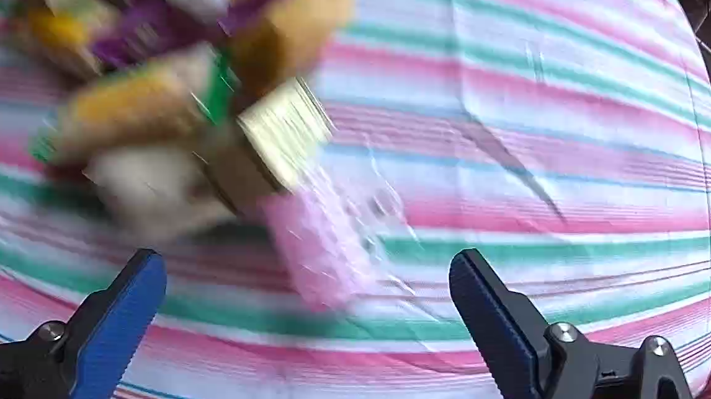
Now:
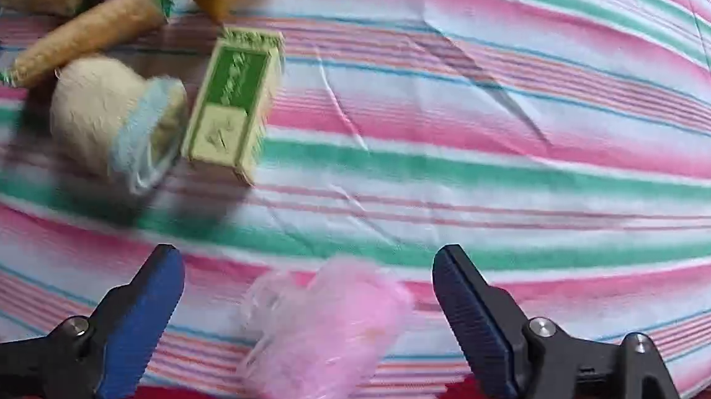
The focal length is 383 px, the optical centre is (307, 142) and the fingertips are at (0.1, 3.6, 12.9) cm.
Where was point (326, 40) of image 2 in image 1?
[374, 126]
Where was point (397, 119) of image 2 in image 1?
[442, 208]
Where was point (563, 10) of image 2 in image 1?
[578, 87]
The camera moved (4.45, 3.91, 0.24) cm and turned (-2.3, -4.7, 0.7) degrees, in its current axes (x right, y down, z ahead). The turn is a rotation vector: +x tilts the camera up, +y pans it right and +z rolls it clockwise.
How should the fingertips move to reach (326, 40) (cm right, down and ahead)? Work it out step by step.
Same point in image 1: (374, 126)
Lens distortion: small
Corrected for the turn = (374, 126) rotated by (2.3, 4.7, -0.7) degrees = (407, 109)
Parallax in x = 407 − 326 = 81 px
Pixels from centre = 407 − 307 = 100 px
Depth = (focal length × move right − pixels from centre × move ahead) ÷ parallax = (383 × 4.45 − 100 × 0.24) ÷ 81 = (1704.35 − 24) ÷ 81 = 1680.35 ÷ 81 = 20.7 cm
Right of the camera ≈ 1.1 cm
Down from the camera ≈ -5.7 cm
From the fingertips = (right, down, depth) − fingertips = (1.1, -5.7, 20.7) − (0.1, 3.6, 12.9) = (1.0, -9.3, 7.8) cm
Between the fingers? no
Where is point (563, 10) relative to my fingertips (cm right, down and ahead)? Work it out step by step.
Same point in image 1: (578, 87)
Lens distortion: too large to triangulate
Estimated depth ≈ 21.1 cm
Right of the camera ≈ 17.9 cm
Down from the camera ≈ -9.2 cm
From the fingertips = (right, down, depth) − fingertips = (17.9, -9.2, 21.1) − (0.1, 3.6, 12.9) = (17.8, -12.8, 8.2) cm
Between the fingers? no
